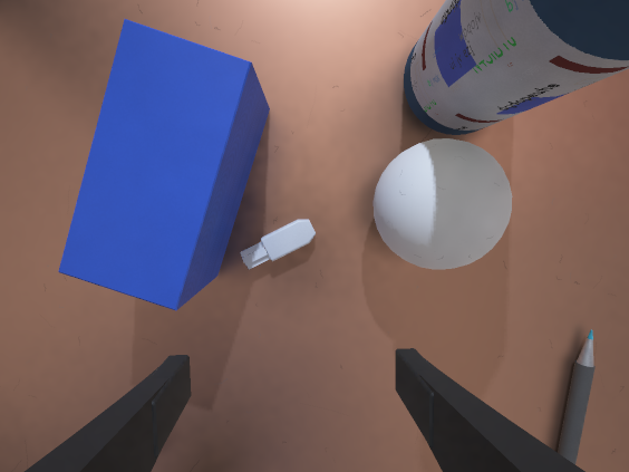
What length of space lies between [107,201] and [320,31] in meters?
0.153

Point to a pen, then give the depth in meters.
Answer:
(578, 402), 0.236 meters

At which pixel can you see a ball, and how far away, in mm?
(442, 203), 166 mm

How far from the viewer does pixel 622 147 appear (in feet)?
0.758

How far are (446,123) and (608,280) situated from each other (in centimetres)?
14.4

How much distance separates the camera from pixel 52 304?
9.12 inches

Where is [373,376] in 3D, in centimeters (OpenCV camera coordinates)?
(3.7, 9.0, 24.1)

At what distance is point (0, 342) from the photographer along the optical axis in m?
0.233

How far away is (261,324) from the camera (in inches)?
9.29

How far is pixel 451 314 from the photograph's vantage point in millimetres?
238

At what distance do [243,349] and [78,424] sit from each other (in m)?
0.122

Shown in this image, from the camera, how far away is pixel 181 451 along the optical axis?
0.796ft

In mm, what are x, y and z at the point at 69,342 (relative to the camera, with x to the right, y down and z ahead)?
(-158, 68, 234)

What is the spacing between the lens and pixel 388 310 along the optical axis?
0.237m

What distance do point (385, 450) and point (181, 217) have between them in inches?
7.96

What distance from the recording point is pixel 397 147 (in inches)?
8.98

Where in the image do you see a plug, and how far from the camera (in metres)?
(279, 243), 0.220 metres

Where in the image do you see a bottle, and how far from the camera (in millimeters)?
(525, 45), 119 millimeters

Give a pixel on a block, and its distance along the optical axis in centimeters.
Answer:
[165,167], 15.1 centimeters
